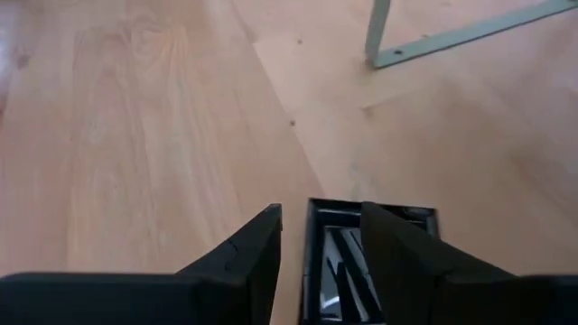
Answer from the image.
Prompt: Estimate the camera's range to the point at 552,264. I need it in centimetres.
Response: 14.0 cm.

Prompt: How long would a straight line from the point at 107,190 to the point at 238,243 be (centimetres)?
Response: 13.8 cm.

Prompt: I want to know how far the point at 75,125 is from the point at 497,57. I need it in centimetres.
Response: 30.9 cm.

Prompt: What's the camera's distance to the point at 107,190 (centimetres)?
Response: 17.1 cm.

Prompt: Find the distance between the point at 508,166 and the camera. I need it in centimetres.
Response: 16.9 cm.

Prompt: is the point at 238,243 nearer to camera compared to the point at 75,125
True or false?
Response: True.

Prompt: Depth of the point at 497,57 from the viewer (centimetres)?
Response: 21.8 cm.

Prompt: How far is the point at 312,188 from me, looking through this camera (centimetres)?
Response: 16.6 cm.

